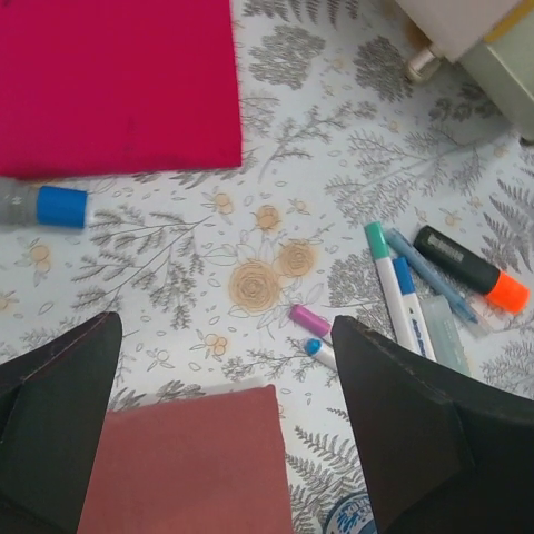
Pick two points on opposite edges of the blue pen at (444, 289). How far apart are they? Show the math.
True size ≈ 12.4 cm
Edge pixels: (388, 230), (486, 334)
Apparent size = √((486 - 388)² + (334 - 230)²) = 143 px
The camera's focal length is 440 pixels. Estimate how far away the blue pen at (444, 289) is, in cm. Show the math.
Distance = focal length × true size / apparent size = 440 × 12.4 / 143 = 38.2 cm
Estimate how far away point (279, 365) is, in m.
0.329
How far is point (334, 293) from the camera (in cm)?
34.6
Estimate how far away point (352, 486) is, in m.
0.326
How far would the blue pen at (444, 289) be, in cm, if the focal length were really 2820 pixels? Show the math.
Distance = focal length × true size / apparent size = 2820 × 12.4 / 143 = 244.5 cm
